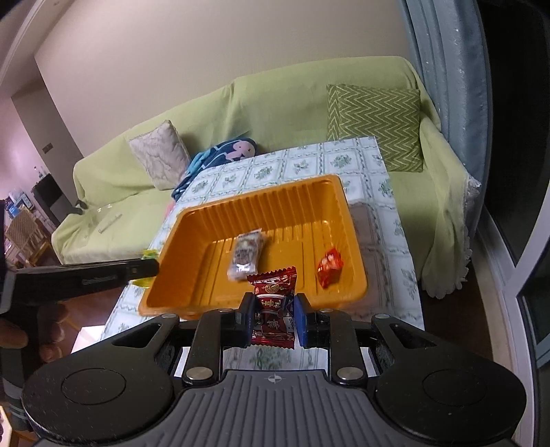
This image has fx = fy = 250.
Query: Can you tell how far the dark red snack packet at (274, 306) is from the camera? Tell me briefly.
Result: The distance between the lens and the dark red snack packet at (274, 306) is 133 mm.
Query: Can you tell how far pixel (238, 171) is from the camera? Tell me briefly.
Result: The distance between the lens and pixel (238, 171) is 622 mm.
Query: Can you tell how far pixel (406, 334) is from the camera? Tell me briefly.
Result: The distance between the lens and pixel (406, 334) is 75 mm.
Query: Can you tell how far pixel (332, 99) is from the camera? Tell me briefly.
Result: The distance between the lens and pixel (332, 99) is 1008 mm.
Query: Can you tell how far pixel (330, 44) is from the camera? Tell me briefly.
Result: The distance between the lens and pixel (330, 44) is 1036 mm.
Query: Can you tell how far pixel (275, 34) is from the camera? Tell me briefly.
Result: The distance between the lens and pixel (275, 34) is 1056 mm.
